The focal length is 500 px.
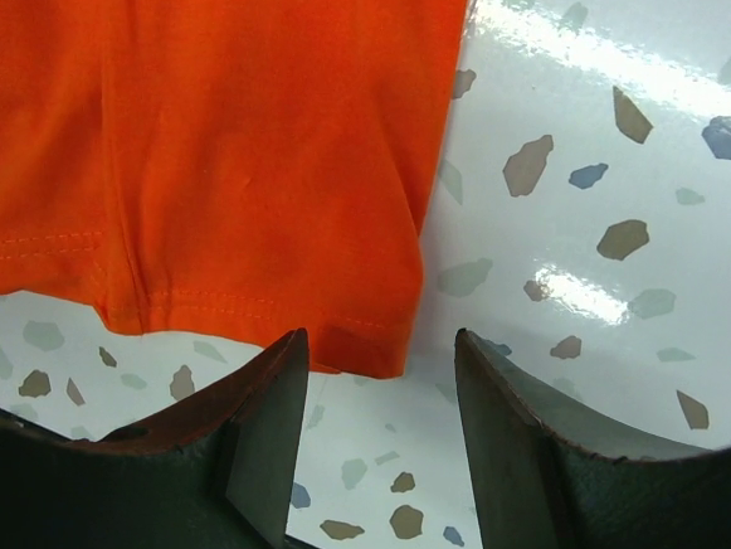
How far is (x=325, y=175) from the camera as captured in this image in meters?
0.16

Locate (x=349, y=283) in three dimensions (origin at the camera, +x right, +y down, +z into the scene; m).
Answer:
(-0.005, 0.003, 0.166)

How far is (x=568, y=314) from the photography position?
16.8cm

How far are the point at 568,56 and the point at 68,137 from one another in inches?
6.48

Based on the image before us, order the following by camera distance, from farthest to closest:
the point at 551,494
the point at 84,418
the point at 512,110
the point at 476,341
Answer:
the point at 84,418 > the point at 512,110 > the point at 476,341 > the point at 551,494

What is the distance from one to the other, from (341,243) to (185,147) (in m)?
0.06

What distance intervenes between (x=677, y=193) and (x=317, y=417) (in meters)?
0.15

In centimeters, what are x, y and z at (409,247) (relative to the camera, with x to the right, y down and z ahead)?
(1.4, -0.9, 16.0)

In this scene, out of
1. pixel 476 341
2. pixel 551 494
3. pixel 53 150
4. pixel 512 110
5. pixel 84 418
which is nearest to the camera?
pixel 551 494

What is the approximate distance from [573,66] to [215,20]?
0.11 m

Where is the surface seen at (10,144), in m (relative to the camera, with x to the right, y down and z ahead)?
(-0.124, -0.045, 0.177)

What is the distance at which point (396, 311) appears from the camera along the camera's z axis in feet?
0.55

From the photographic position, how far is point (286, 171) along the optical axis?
0.540 feet

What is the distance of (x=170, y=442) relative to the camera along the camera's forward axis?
0.07m

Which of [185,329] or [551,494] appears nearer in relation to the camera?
[551,494]

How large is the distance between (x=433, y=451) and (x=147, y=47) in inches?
6.92

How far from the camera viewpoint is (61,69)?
16.8 cm

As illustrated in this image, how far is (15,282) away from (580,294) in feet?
0.68

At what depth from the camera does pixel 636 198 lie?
152 millimetres

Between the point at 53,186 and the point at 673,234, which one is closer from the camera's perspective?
the point at 673,234

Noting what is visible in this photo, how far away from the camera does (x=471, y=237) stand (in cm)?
16.6

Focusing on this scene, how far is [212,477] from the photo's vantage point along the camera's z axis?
6.9 centimetres
